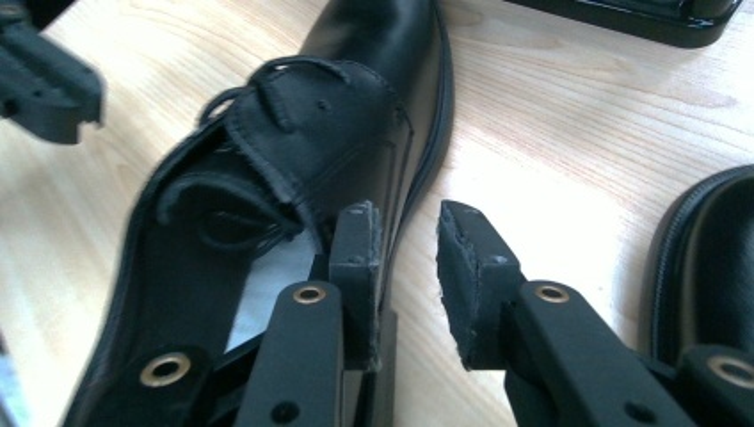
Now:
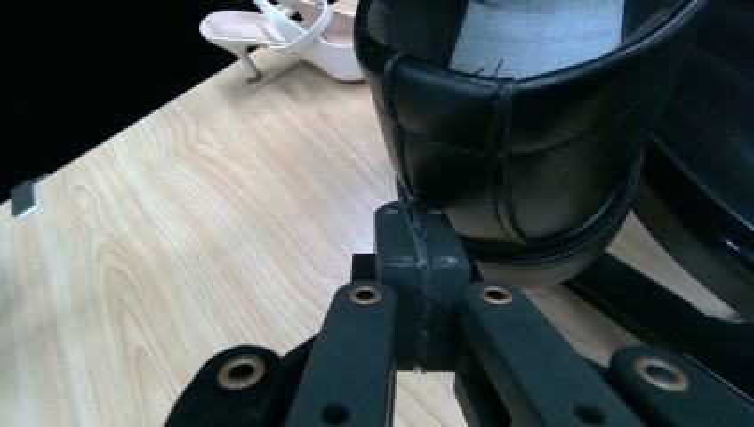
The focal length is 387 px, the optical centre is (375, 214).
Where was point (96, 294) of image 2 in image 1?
hidden
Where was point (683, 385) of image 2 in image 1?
on the gripper
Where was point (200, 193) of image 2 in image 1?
[152, 37]
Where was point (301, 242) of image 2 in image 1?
[251, 47]
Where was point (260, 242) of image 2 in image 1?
[214, 58]
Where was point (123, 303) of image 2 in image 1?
[99, 138]
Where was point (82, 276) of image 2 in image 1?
hidden
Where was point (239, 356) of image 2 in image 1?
on the gripper
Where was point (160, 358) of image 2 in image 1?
[140, 166]
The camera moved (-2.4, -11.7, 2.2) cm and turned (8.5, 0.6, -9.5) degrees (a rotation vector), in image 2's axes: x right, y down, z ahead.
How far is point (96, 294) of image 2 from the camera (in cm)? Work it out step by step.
Match in image 1: hidden, so can't triangulate
Depth ≈ 29.8 cm
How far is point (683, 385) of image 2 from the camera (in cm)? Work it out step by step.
Match in image 1: it moves with the camera, so can't triangulate
Depth ≈ 5.3 cm
